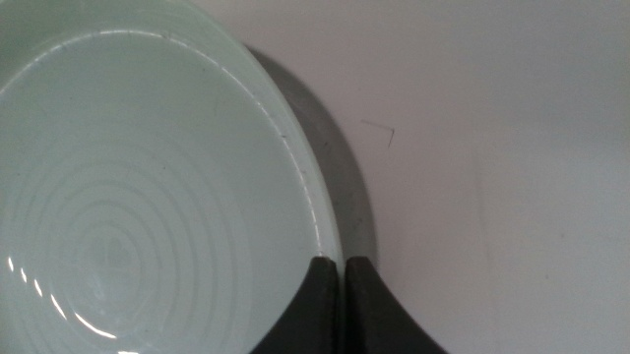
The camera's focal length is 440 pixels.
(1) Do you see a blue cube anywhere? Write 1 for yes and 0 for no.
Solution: 0
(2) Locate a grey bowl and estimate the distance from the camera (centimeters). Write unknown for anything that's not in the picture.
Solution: (167, 187), 16.6 cm
